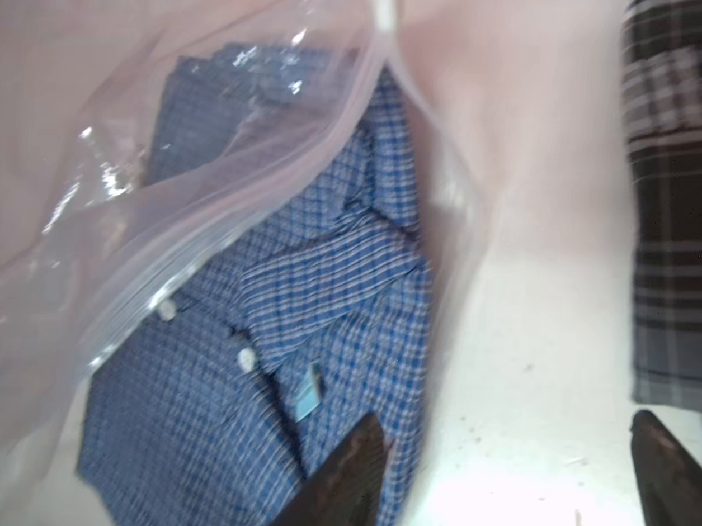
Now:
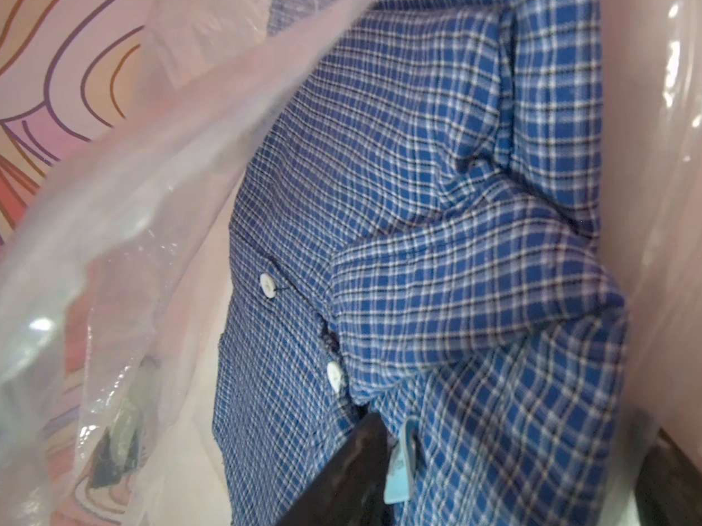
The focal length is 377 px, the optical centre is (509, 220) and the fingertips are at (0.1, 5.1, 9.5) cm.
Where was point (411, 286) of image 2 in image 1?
[312, 279]
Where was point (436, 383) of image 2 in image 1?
[332, 332]
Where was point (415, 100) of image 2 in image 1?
[313, 178]
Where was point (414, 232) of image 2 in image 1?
[312, 248]
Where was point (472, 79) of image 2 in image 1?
[350, 164]
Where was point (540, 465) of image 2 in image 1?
[395, 347]
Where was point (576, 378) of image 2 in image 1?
[409, 300]
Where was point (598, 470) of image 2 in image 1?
[425, 338]
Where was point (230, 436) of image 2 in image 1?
[107, 465]
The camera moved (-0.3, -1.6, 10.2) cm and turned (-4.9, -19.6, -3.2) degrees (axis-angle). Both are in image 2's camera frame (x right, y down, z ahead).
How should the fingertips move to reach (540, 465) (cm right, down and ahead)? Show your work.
In image 1: (395, 347)
Lens distortion: small
Corrected for the turn = (395, 347) rotated by (4.9, 19.6, 3.2) degrees = (523, 305)
Disparity in y = 305 - 465 = -160 px
Pixels from centre = 305 - 220 = 85 px
Depth = (focal length × move down - pixels from centre × move ahead) / disparity = (377 × (-1.6) - 85 × 10.2) / (-160) = (-603.2 - 867) / (-160) = -1470.2 / (-160) = 9.2 cm
Right of the camera ≈ 0.7 cm
Down from the camera ≈ 5.6 cm
From the fingertips = (right, down, depth) - fingertips = (0.7, 5.6, 9.2) - (0.1, 5.1, 9.5) = (0.6, 0.5, -0.3) cm
Is that point where the fingertips would close? yes
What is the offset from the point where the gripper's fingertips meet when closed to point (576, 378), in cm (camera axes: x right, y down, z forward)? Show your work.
In image 1: (409, 300)
Lens distortion: small
Corrected for the turn = (409, 300) rotated by (4.9, 19.6, 3.2) degrees = (538, 263)
Disparity in y = 263 - 378 = -115 px
Pixels from centre = 263 - 220 = 43 px
Depth = (focal length × move down - pixels from centre × move ahead) / disparity = (377 × (-1.6) - 43 × 10.2) / (-115) = (-603.2 - 438.6) / (-115) = -1041.8 / (-115) = 9.1 cm
Right of the camera ≈ 1.6 cm
Down from the camera ≈ 3.5 cm
From the fingertips = (right, down, depth) - fingertips = (1.6, 3.5, 9.1) - (0.1, 5.1, 9.5) = (1.5, -1.6, -0.4) cm
Is that point where the fingertips would close? maybe
